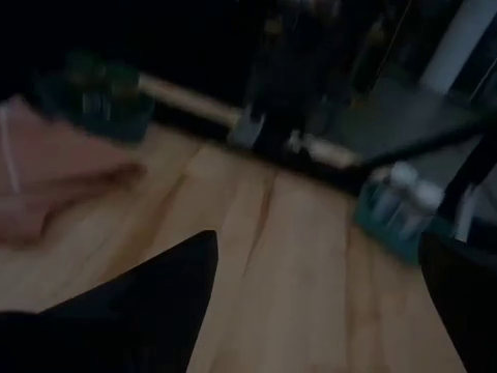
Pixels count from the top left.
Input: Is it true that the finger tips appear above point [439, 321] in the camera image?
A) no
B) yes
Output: B
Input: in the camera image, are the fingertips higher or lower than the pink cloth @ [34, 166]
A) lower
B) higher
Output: A
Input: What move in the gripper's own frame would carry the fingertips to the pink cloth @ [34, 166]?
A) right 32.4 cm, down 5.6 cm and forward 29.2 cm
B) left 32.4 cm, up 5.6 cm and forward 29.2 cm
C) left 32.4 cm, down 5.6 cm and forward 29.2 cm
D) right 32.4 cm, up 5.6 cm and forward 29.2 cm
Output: C
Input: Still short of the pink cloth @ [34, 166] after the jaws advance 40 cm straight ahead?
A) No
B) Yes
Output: A
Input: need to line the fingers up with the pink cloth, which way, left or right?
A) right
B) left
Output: B
